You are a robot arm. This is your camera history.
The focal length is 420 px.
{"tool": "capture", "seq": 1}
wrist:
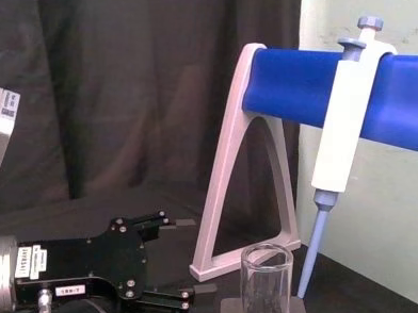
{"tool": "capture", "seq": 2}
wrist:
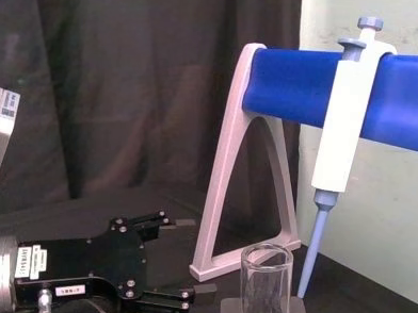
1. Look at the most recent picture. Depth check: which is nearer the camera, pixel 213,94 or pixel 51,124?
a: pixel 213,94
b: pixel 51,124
b
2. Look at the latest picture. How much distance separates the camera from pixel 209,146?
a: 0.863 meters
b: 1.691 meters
a
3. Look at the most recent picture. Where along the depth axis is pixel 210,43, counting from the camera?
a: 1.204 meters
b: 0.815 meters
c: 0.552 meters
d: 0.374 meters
b
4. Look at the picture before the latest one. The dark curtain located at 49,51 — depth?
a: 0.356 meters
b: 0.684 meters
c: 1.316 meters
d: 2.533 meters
b
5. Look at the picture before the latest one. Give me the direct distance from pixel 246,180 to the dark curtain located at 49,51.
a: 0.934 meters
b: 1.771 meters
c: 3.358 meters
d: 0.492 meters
d
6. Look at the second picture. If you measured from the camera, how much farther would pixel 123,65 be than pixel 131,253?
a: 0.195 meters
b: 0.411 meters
b
